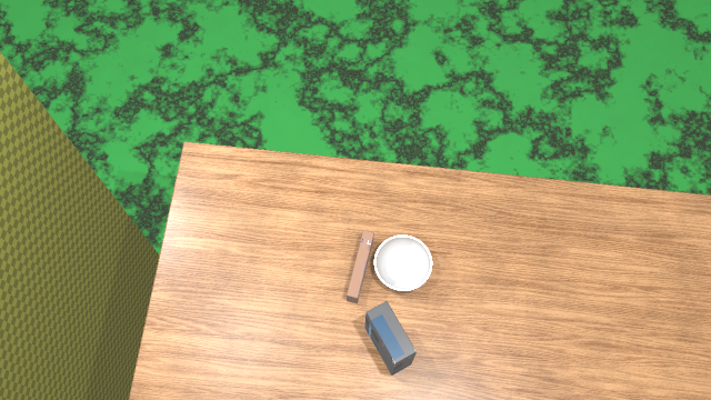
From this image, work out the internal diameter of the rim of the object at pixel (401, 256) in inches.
around 3.1 inches

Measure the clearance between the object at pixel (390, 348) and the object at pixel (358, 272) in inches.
around 1.4 inches

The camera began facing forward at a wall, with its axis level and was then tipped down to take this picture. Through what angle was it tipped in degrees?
around 68°

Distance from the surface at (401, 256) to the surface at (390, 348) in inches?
around 7.3 inches

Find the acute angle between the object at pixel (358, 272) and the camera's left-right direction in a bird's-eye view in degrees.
around 76°

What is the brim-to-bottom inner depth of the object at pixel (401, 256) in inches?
around 1.1 inches

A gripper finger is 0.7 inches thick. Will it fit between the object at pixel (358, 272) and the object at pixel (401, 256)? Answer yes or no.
no

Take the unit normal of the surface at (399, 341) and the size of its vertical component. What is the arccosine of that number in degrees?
around 0°

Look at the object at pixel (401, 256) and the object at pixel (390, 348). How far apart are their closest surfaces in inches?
around 1.4 inches

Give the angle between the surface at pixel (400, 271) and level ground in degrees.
around 0°

